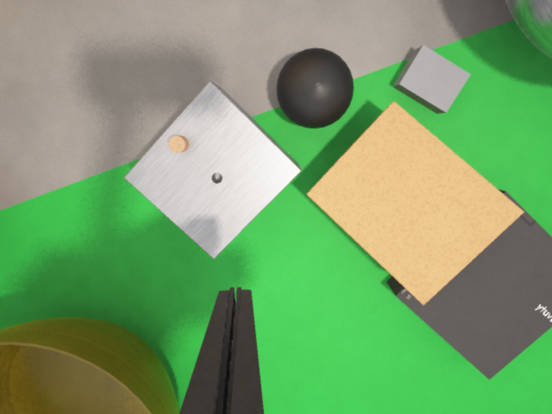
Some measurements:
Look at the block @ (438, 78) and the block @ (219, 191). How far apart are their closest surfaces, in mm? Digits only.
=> 73
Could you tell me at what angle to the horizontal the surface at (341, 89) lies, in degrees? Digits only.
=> 38
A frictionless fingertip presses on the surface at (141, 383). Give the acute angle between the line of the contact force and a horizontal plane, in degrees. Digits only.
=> 7
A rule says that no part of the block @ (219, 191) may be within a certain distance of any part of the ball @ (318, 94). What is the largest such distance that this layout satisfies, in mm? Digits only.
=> 15
